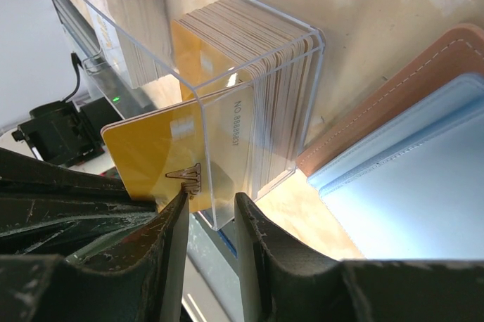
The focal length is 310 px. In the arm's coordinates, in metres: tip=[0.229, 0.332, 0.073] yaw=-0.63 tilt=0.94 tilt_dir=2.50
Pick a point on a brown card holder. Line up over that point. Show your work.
Brown card holder: at (466, 51)
Going straight down, the gripper lands at: (211, 197)
Gap right in the picture: about 0.049 m
Gap up in the picture: about 0.086 m
Picture right, in the arm's axes = (cos(yaw), sin(yaw)) = (cos(-0.63), sin(-0.63)) = (0.808, -0.589)
Picture up, in the arm's axes = (-sin(yaw), cos(yaw)) = (0.589, 0.808)
Move = gap right * picture right + gap up * picture up = 0.049 * (0.808, -0.589) + 0.086 * (0.589, 0.808) = (0.090, 0.041) m
New position = tip + move = (0.229, 0.332) + (0.090, 0.041) = (0.319, 0.373) m
Distance to move = sqrt(0.090^2 + 0.041^2) = 0.099 m
Lined up before the move (within 0.02 m)? 0.099 >= 0.02, so no
